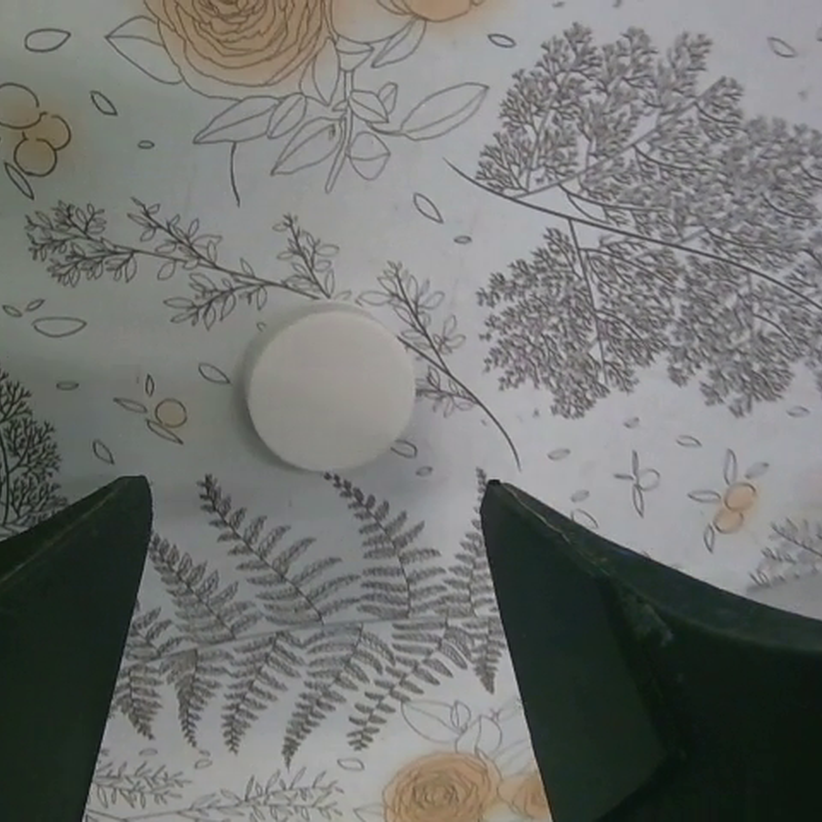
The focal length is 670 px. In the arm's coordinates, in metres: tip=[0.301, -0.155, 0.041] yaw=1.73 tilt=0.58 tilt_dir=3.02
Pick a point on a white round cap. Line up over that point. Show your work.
White round cap: pixel (329, 389)
Going straight down, the gripper lands at: (301, 461)
Offset right in the image ≈ 0.007 m
Offset up in the image ≈ 0.018 m
Image right, in the arm's axes = (cos(yaw), sin(yaw)) = (cos(1.73), sin(1.73)) = (-0.159, 0.987)
Image up, in the arm's axes = (-sin(yaw), cos(yaw)) = (-0.987, -0.159)
Move = offset right · image right + offset up · image up = 0.007 · (-0.159, 0.987) + 0.018 · (-0.987, -0.159) = (-0.019, 0.004) m
New position = tip + move = (0.301, -0.155) + (-0.019, 0.004) = (0.282, -0.151) m
Distance to move = √((-0.019)² + 0.004²) = 0.019 m
Lined up to begin with (within 0.02 m)? 0.019 < 0.02, so yes
